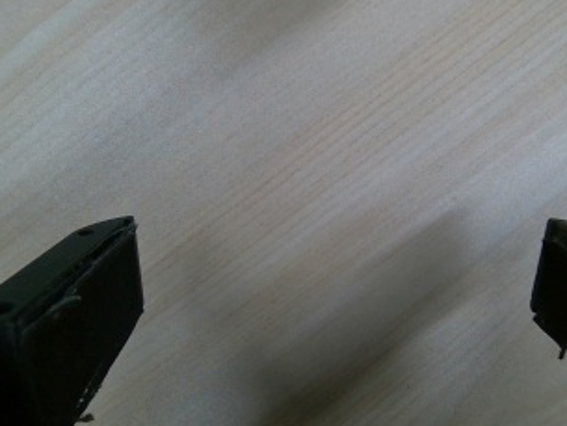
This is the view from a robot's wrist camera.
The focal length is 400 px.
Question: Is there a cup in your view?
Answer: No, there isn't.

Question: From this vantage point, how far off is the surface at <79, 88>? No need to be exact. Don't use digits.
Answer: Twelve centimetres.

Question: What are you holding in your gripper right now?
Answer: I'm not holding anything; there is nothing between my fingers.

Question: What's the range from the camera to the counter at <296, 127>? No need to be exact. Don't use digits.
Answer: Eleven centimetres.

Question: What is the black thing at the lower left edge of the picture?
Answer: It is one of my gripper's fingers.

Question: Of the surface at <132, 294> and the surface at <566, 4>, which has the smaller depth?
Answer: The surface at <132, 294>.

